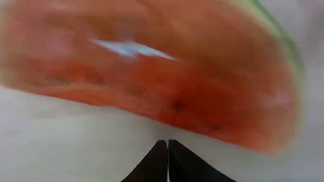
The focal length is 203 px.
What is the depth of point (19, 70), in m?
0.12
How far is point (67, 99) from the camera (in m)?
0.12
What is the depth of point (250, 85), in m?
0.10
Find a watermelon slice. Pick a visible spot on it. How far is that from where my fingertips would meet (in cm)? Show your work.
Where the fingertips would meet: pixel (166, 149), depth ≈ 11.0 cm
Watermelon slice: pixel (146, 68), depth ≈ 10.9 cm
Ahead = object depth − fingertip depth = 10.9 − 11.0 = -0.1 cm
Right of the fingertips ≈ -1.1 cm
Down from the fingertips ≈ -4.3 cm
Distance = √(ahead² + right² + down²) = √((-0.1)² + (-1.1)² + (-4.3)²) = 4.4 cm
